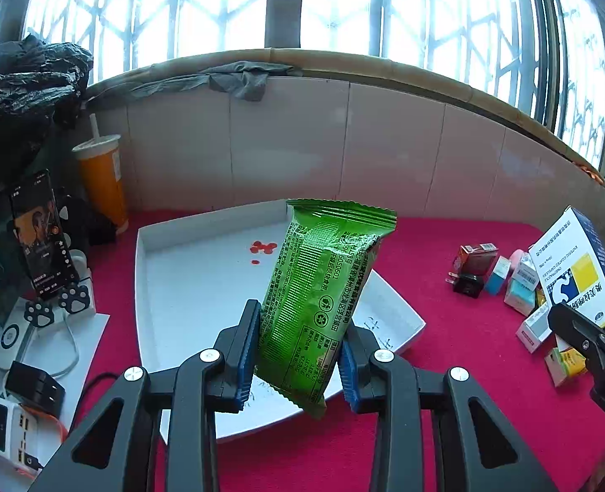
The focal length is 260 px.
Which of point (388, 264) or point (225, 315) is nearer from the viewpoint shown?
point (225, 315)

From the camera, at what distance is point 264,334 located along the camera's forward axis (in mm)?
103

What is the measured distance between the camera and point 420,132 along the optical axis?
1.339 ft

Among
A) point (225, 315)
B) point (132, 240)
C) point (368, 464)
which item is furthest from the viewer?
point (132, 240)

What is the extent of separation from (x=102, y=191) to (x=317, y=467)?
446 mm

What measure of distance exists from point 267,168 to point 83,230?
312 millimetres

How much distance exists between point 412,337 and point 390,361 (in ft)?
0.526

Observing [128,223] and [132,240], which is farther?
[128,223]

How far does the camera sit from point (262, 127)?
1.266 feet

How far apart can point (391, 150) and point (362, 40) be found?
0.302 m

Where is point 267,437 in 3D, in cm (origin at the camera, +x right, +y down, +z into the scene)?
(-2.6, 15.2, 16.2)

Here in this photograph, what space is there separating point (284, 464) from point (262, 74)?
0.475 m

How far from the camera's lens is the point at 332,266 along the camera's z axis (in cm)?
9.3

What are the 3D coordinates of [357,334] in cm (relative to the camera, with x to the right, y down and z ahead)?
(2.1, 3.3, 9.3)

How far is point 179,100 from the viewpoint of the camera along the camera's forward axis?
0.339 metres

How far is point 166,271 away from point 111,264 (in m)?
0.101

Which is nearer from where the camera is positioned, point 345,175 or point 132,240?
point 132,240

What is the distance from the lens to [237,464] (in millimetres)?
138

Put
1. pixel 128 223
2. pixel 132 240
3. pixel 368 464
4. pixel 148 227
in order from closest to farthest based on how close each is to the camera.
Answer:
pixel 368 464 → pixel 148 227 → pixel 132 240 → pixel 128 223

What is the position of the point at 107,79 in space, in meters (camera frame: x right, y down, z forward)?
(-0.357, -0.312, 0.295)

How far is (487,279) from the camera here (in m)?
0.337

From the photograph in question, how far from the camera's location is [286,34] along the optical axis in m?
0.386

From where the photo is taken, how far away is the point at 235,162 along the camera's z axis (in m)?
0.414
